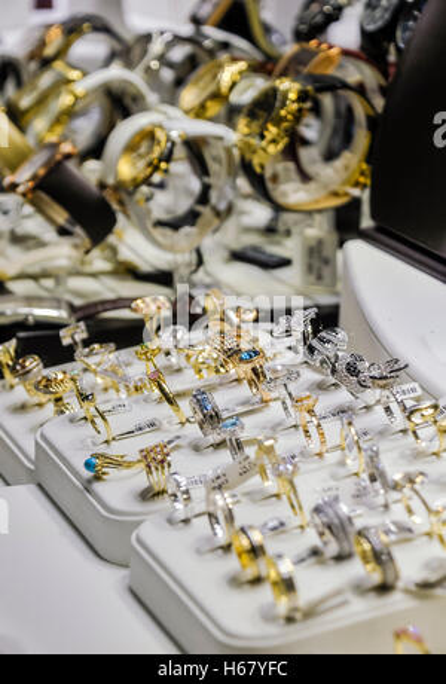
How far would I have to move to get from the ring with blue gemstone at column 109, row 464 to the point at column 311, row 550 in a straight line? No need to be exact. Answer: 8 centimetres.
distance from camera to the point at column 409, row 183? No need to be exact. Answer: 58 centimetres.
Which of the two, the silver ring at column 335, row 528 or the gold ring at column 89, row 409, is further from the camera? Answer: The gold ring.
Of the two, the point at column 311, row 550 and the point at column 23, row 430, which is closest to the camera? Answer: The point at column 311, row 550.
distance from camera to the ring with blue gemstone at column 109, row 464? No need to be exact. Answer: 45 centimetres.
